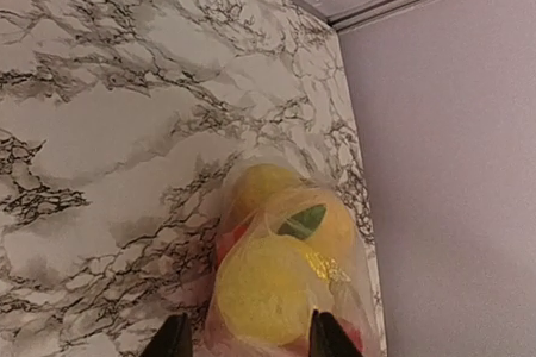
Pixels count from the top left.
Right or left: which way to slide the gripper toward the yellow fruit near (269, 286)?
right
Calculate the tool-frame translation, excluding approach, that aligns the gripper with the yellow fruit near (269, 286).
0.5 inches to the right, then 3.8 inches down
